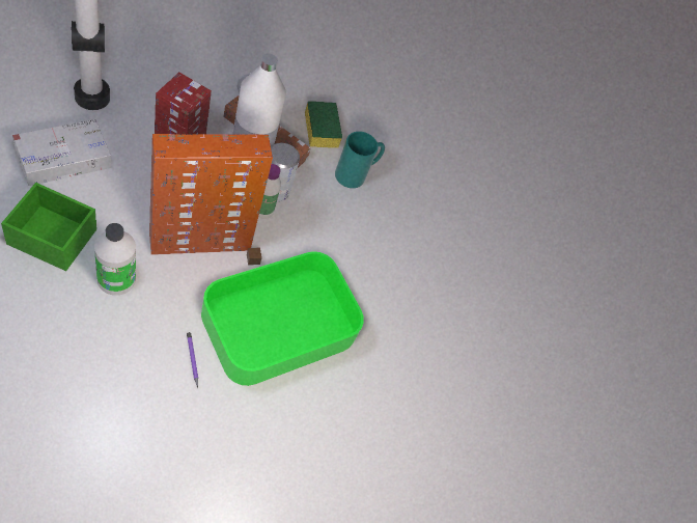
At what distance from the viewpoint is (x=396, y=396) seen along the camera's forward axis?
4.589 feet

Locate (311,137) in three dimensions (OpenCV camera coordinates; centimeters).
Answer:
(-8.3, -27.9, 165.8)

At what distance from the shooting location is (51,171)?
4.735 feet

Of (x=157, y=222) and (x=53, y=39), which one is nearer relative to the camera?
(x=157, y=222)

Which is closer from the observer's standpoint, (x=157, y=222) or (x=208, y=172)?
(x=208, y=172)

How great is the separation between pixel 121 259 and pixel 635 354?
1076mm

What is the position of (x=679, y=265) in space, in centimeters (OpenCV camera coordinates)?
(78.8, 0.9, 176.2)

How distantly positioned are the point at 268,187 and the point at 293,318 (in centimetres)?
26.3

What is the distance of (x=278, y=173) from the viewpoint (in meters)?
1.442

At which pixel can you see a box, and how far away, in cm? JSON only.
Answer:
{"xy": [206, 191], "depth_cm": 129.5}

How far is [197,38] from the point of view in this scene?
1775 millimetres

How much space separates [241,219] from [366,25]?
82.2cm

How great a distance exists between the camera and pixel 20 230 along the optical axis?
1315 mm

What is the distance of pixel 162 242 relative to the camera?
140.3 cm

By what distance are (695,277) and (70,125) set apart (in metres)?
1.447

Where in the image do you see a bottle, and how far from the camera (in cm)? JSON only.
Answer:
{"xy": [271, 193], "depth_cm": 147.1}

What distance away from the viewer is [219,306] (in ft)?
4.612

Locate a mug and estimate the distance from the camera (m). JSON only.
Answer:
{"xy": [355, 164], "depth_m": 1.576}

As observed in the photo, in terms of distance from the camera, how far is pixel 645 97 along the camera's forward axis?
207.7 cm

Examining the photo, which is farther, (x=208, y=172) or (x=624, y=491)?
(x=624, y=491)
